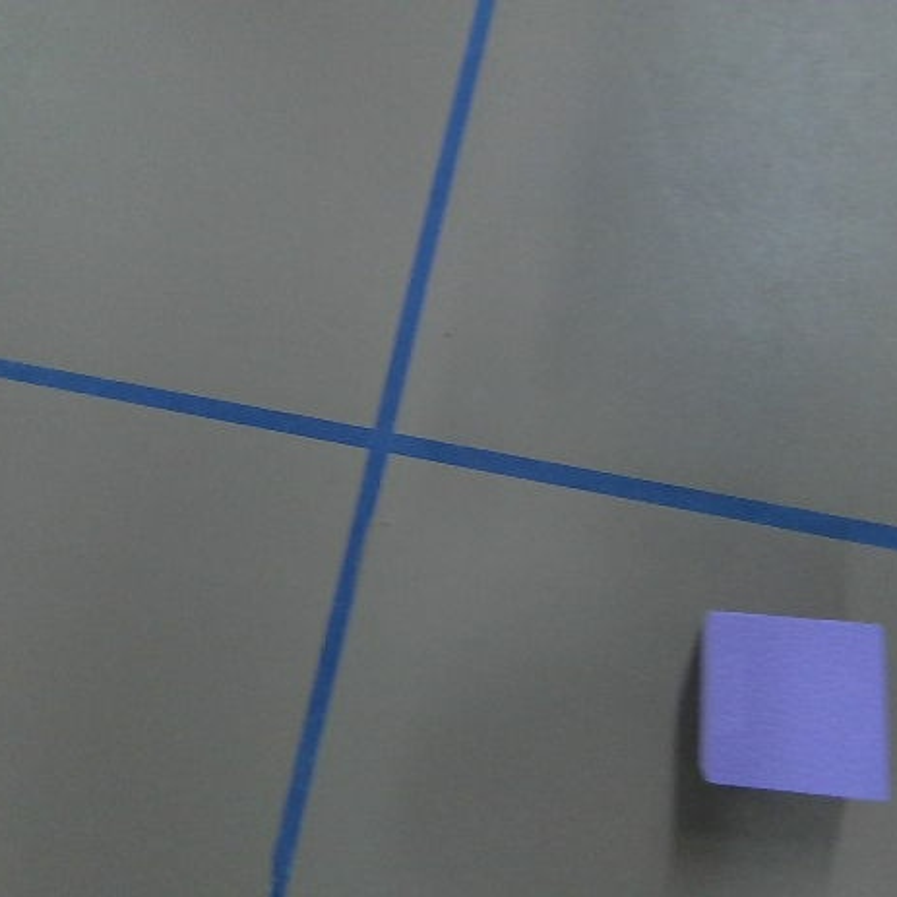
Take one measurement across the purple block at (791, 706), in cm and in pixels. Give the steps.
Physical span ≈ 6.0 cm
Edge pixels: (785, 793), (798, 619)
Apparent span = √((798 − 785)² + (793 − 619)²) = 174 px
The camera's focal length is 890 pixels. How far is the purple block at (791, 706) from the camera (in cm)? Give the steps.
Distance = focal length × physical span ÷ apparent span = 890 × 6.0 ÷ 174 = 30.7 cm
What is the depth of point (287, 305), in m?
0.455
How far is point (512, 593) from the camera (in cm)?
40.8
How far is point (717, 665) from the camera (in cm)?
32.3
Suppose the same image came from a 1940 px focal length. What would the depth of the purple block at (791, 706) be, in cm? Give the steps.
Distance = focal length × physical span ÷ apparent span = 1940 × 6.0 ÷ 174 = 66.9 cm
